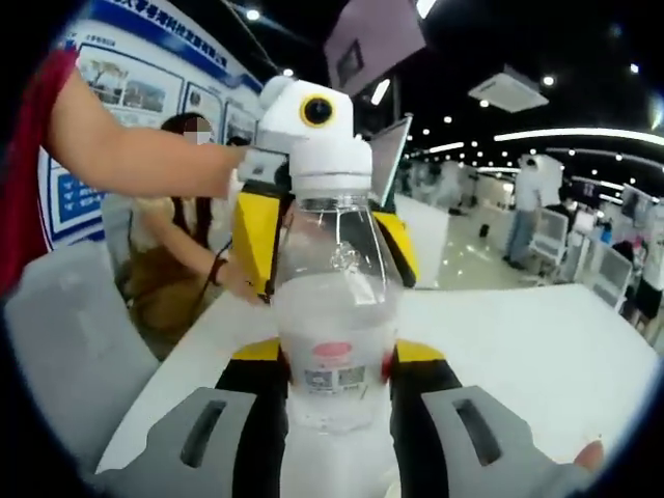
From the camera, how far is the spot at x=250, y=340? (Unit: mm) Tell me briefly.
I'd say 286mm.
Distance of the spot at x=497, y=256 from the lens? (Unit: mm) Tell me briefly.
Estimated at 3145mm.
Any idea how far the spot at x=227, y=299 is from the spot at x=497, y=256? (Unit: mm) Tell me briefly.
~4130mm
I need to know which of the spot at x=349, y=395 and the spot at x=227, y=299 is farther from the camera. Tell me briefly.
That's the spot at x=227, y=299.
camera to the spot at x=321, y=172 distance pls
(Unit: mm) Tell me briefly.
Maybe 70mm.
